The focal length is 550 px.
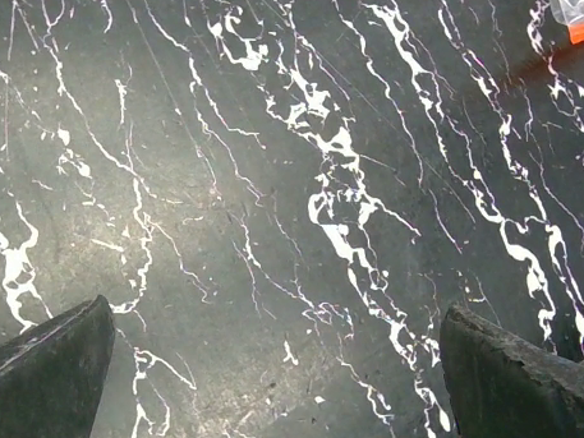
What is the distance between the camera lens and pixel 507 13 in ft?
1.635

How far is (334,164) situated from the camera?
38.4 centimetres

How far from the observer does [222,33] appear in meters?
0.369

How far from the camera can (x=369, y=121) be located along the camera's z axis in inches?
15.96

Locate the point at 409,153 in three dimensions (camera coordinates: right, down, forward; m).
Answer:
(0.087, -0.048, 0.415)

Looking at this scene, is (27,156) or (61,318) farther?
(27,156)

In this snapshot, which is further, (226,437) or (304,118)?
(304,118)

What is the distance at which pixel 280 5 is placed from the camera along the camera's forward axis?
394mm

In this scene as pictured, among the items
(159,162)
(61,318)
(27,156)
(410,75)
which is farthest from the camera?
(410,75)

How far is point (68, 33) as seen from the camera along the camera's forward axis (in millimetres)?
324

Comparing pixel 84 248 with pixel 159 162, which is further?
pixel 159 162

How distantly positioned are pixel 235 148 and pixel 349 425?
19.1 centimetres

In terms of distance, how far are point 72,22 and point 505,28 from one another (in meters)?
0.359

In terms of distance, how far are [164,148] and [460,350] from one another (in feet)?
0.809

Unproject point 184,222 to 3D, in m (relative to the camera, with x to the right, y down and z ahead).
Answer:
(-0.064, 0.002, 0.330)

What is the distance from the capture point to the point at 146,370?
30.1 centimetres

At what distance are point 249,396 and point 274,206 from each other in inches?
4.70

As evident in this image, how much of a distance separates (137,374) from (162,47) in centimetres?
19.9

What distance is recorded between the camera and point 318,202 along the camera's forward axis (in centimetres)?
37.3

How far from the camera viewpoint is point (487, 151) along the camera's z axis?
17.75 inches

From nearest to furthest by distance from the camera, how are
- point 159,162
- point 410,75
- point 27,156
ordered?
point 27,156
point 159,162
point 410,75

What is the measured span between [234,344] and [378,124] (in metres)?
0.192

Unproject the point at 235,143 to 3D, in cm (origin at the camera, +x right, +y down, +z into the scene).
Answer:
(-3.6, -4.8, 35.5)
